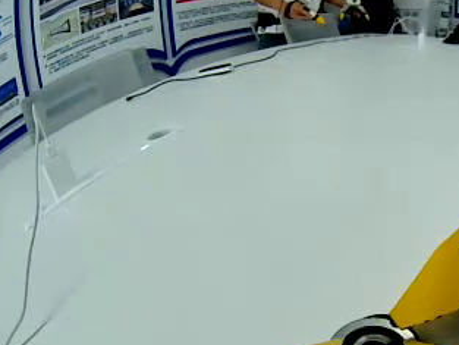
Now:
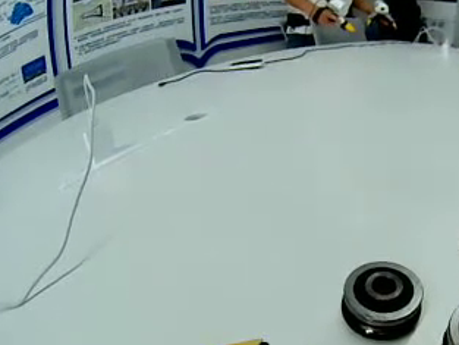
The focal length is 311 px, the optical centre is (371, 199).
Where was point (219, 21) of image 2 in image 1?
[189, 26]
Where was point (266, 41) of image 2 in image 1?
[238, 43]
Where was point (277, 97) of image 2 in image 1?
[246, 105]
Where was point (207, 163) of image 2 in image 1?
[170, 191]
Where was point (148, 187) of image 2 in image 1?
[110, 223]
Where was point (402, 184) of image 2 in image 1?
[386, 202]
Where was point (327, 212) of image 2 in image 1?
[303, 245]
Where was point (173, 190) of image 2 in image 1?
[135, 226]
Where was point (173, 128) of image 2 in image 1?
[137, 149]
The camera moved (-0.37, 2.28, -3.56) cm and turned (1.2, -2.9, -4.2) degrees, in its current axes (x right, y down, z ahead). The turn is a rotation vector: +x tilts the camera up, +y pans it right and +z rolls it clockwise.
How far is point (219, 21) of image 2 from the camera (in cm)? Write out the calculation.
Same point in image 1: (189, 26)
Lens distortion: too large to triangulate
Estimated depth ≈ 187.5 cm
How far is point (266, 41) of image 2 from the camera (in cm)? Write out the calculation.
Same point in image 1: (238, 43)
Lens distortion: too large to triangulate
Estimated depth ≈ 232.7 cm
